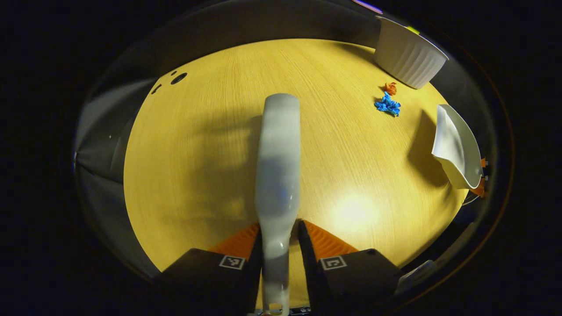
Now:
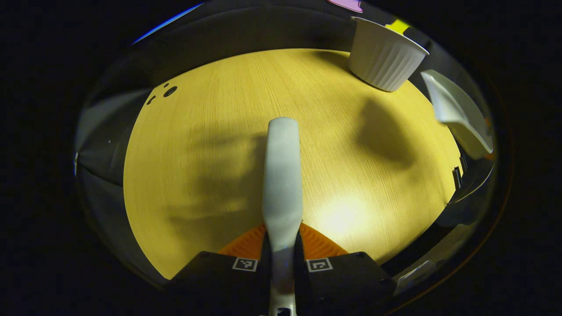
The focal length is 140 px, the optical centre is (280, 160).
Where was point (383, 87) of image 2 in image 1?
[411, 83]
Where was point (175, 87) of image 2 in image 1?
[185, 73]
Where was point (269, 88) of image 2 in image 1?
[304, 75]
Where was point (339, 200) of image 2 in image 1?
[390, 201]
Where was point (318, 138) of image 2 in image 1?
[368, 134]
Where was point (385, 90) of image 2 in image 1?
[412, 87]
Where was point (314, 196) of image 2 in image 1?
[369, 198]
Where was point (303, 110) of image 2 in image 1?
[346, 101]
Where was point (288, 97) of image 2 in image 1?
[328, 86]
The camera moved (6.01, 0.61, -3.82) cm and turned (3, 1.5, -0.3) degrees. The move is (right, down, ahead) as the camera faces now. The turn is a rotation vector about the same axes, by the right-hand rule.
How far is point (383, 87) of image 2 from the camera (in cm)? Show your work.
Match in image 1: (411, 83)
Lens distortion: too large to triangulate
Estimated depth ≈ 24.8 cm
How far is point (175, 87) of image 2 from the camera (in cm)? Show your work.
Match in image 1: (185, 73)
Lens distortion: too large to triangulate
Estimated depth ≈ 28.5 cm
